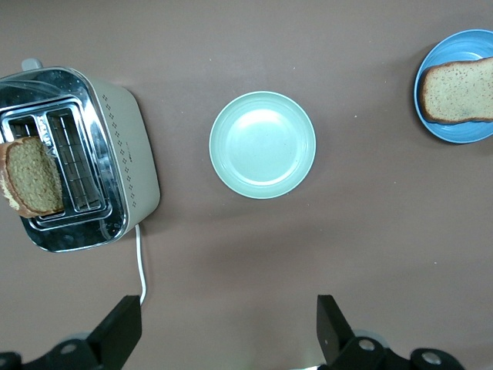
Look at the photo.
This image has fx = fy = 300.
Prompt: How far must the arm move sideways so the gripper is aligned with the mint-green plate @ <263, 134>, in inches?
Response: 1.4 in to the right.

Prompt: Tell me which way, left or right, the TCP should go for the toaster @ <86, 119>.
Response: Left.

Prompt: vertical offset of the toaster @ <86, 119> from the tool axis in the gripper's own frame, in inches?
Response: 5.2 in up.

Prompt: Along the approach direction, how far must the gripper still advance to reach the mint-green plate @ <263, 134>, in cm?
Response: 41.8 cm.

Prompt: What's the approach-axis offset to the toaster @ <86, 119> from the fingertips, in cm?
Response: 24.1 cm.

